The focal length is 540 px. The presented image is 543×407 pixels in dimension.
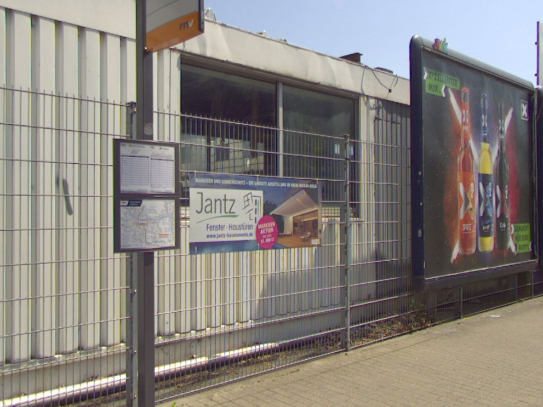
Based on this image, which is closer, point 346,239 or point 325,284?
point 346,239

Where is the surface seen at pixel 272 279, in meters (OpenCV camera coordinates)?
(0.00, 0.72, 5.46)

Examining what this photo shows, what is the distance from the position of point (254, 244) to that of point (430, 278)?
110 inches

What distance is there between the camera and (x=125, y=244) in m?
3.18

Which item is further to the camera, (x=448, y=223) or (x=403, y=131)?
(x=403, y=131)

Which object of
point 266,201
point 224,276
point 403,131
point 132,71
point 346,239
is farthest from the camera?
point 403,131

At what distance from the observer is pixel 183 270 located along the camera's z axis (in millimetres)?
4605

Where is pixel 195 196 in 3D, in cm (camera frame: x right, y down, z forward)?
(-58, -5, 408)

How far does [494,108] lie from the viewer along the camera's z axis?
804cm

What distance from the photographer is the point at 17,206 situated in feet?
11.7

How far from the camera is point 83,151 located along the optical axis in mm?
3780

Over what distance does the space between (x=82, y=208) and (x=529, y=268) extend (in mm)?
7146

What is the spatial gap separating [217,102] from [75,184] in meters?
3.13

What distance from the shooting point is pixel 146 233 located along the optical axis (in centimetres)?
330

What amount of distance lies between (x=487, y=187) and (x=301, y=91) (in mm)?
3159

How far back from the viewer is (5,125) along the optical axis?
10.9 feet

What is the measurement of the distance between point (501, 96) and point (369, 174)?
108 inches

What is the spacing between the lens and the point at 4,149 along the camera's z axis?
350 cm

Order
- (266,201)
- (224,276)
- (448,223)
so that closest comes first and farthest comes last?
(266,201) → (224,276) → (448,223)

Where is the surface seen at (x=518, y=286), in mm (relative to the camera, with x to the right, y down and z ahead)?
(4274, 1410, 10308)

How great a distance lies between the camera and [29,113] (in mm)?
3520

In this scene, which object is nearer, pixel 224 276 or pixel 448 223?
pixel 224 276

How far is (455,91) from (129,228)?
5223 millimetres
